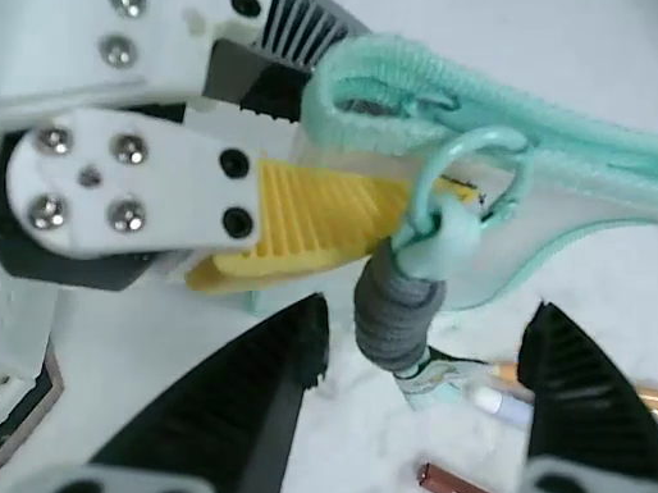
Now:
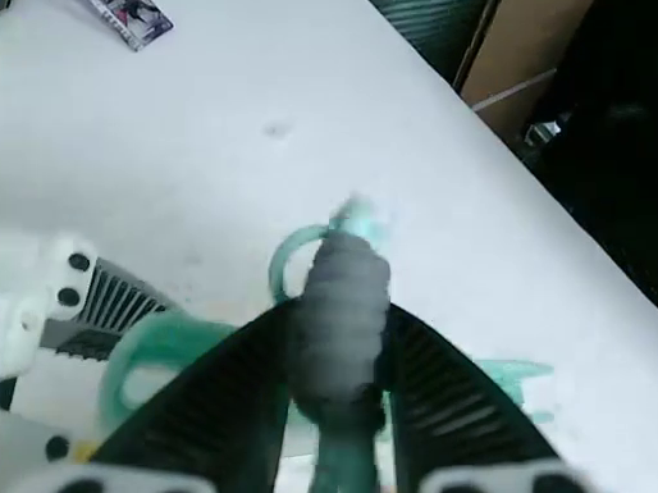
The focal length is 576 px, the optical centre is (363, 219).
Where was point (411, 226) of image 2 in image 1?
[565, 91]
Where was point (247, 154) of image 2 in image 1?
[383, 7]
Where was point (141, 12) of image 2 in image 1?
out of view
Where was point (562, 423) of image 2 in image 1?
out of view
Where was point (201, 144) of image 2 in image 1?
out of view
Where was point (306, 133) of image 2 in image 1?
out of view
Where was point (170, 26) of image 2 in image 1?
out of view
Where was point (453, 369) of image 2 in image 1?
on the gripper
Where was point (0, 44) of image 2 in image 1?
out of view
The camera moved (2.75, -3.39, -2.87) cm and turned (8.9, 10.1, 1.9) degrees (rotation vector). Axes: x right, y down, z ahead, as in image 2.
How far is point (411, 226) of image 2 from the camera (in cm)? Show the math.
In image 1: (565, 91)
Lens distortion: small
With the camera's turn undone = (565, 91) rotated by (-8.9, -10.1, -1.9) degrees = (451, 182)
Parallax in y = 182 - 226 = -44 px
Pixels from centre = 182 - 219 = -37 px
Depth = (focal length * move down - pixels from centre * move ahead) / parallax = (576 * (-3.39) - (-37) * (-2.87)) / (-44) = (-1952.64 - 106.19) / (-44) = -2058.83 / (-44) = 46.8 cm
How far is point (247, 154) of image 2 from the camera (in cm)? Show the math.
In image 1: (383, 7)
Lens distortion: small
With the camera's turn undone = (383, 7) rotated by (-8.9, -10.1, -1.9) degrees = (277, 104)
Parallax in y = 104 - 154 = -50 px
Pixels from centre = 104 - 219 = -115 px
Depth = (focal length * move down - pixels from centre * move ahead) / parallax = (576 * (-3.39) - (-115) * (-2.87)) / (-50) = (-1952.64 - 330.05) / (-50) = -2282.69 / (-50) = 45.7 cm
